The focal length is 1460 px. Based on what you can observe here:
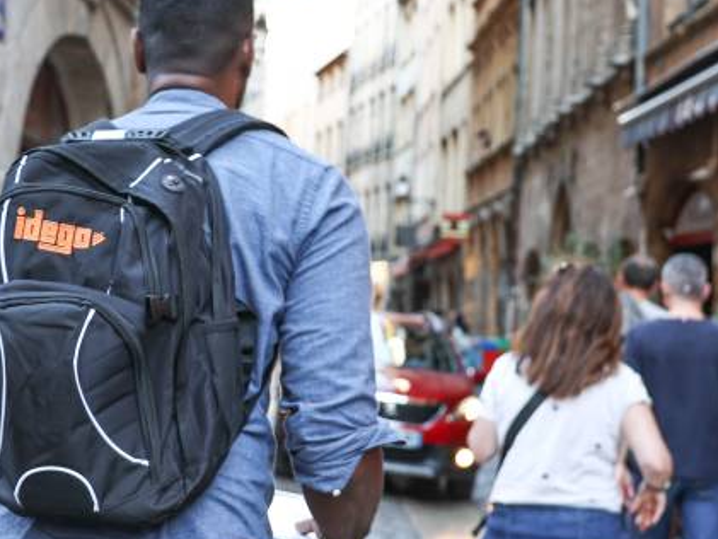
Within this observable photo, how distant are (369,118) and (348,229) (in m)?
64.2

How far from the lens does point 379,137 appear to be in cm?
6315

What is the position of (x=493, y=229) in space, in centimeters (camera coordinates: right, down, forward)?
(301, -90, 3326)

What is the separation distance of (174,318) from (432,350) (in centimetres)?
1248

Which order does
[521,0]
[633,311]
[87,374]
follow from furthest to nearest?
[521,0]
[633,311]
[87,374]

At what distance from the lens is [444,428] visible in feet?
42.4

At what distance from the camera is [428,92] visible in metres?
49.1

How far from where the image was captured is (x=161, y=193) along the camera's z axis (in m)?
1.91

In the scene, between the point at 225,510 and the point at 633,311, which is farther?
the point at 633,311

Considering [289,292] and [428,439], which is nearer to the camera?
[289,292]

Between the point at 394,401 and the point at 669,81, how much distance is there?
5.29 meters

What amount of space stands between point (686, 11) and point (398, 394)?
22.6 feet

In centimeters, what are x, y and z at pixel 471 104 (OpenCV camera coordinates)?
(290, -427, 3841)

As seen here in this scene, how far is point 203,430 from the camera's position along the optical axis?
1897 mm

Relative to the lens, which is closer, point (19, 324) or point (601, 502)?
point (19, 324)

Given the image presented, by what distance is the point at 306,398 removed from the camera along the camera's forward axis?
1.99 m

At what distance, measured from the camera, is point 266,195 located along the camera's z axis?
202 cm

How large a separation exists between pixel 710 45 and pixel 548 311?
1176 centimetres

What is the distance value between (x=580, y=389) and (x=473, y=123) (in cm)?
3385

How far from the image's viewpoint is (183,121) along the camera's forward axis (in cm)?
207

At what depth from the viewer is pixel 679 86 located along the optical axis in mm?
15117

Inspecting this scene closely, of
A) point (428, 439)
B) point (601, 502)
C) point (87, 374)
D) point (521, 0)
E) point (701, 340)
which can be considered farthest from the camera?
point (521, 0)

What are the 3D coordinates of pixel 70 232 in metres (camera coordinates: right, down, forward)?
(-0.38, -0.05, 1.91)
